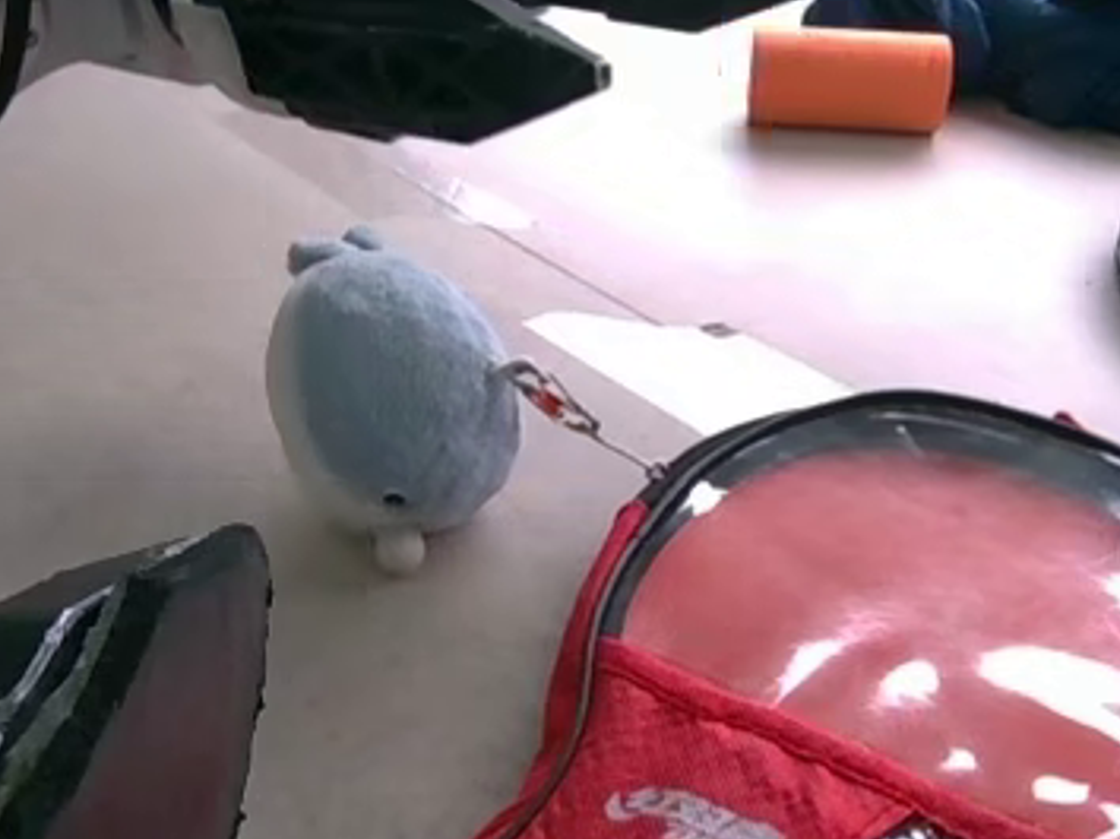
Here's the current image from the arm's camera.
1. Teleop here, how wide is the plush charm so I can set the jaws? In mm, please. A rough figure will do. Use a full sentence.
Edge to edge, the plush charm spans 74 millimeters.
